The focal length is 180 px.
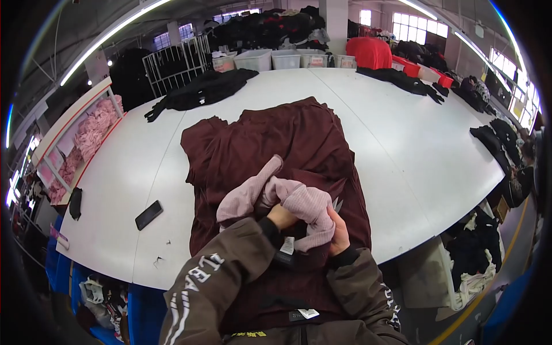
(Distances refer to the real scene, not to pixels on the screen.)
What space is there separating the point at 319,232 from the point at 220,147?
458 millimetres

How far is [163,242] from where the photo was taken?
540 millimetres

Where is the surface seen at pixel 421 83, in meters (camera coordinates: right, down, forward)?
(1.825, -1.128, 1.488)

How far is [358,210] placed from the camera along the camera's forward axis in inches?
18.83

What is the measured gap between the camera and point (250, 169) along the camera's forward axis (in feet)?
1.88

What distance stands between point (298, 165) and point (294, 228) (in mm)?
205

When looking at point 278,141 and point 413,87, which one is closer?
point 278,141

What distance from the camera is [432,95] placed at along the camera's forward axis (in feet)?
5.03

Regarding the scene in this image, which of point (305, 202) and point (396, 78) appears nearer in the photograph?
point (305, 202)

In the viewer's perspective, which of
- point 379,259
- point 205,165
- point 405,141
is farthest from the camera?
point 405,141

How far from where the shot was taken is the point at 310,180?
0.45 metres

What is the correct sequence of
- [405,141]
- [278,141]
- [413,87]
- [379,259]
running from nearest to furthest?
[379,259] < [278,141] < [405,141] < [413,87]

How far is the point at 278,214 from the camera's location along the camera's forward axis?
1.289 feet

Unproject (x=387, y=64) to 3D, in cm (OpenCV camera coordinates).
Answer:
(294.1, -289.7, 345.2)

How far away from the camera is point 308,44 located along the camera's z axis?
4.22m

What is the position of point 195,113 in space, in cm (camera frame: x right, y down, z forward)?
(-64.6, -46.1, 123.0)

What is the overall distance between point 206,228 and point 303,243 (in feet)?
0.93

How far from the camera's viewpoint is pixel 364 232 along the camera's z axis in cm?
42.7

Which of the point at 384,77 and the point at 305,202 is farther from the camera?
the point at 384,77

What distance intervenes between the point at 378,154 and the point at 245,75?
1482 millimetres

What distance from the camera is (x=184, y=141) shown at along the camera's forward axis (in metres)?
0.83

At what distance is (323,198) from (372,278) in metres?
0.21

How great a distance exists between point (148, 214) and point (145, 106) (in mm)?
1859
